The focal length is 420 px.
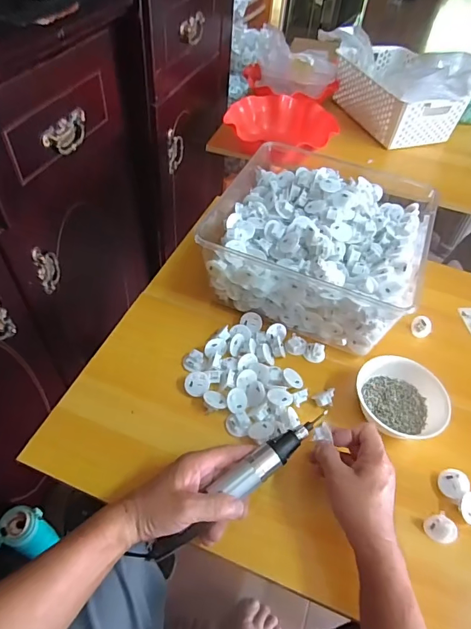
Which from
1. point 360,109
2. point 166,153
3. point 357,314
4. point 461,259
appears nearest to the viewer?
point 357,314

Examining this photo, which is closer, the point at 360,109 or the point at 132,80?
the point at 132,80

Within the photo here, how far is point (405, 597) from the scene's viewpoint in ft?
1.228

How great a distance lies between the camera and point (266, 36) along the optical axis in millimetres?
972

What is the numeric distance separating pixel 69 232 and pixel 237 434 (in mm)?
416

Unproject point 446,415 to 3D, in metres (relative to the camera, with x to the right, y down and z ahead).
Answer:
(0.267, 0.128, 0.536)

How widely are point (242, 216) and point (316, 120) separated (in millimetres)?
405

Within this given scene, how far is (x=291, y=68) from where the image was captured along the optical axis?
952 mm

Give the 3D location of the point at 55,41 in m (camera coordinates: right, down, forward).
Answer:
(-0.209, -0.316, 0.492)

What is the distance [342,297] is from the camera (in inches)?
21.78

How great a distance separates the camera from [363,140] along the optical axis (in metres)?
0.936

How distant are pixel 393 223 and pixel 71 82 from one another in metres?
0.503

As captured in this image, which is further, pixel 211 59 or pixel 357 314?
pixel 211 59

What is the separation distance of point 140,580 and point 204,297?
14.99 inches

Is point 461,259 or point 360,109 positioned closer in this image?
point 360,109

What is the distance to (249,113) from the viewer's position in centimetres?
90.8

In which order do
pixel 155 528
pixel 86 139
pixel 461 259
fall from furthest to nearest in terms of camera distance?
pixel 461 259 → pixel 86 139 → pixel 155 528

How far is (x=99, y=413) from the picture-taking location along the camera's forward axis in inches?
21.22

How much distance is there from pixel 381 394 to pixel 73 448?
404mm

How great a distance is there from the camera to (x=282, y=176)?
70.8 cm

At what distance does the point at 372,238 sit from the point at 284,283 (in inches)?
6.70

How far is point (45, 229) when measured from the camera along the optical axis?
24.68 inches

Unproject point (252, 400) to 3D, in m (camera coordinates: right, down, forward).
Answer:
(0.022, 0.115, 0.569)
